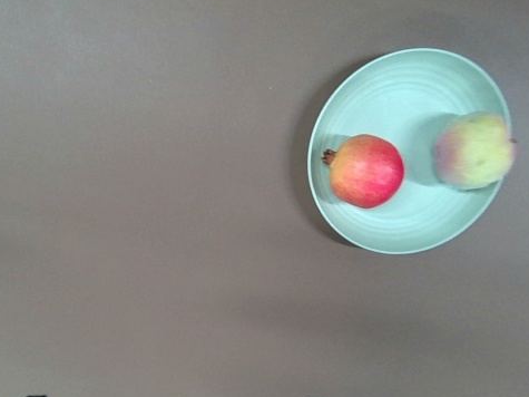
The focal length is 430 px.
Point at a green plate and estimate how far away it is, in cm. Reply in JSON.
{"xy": [403, 96], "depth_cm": 48.3}
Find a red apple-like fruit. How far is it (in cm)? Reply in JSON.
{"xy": [366, 166], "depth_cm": 43.4}
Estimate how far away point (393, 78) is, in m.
0.476
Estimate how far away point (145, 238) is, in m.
0.537
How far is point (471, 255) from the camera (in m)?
0.541
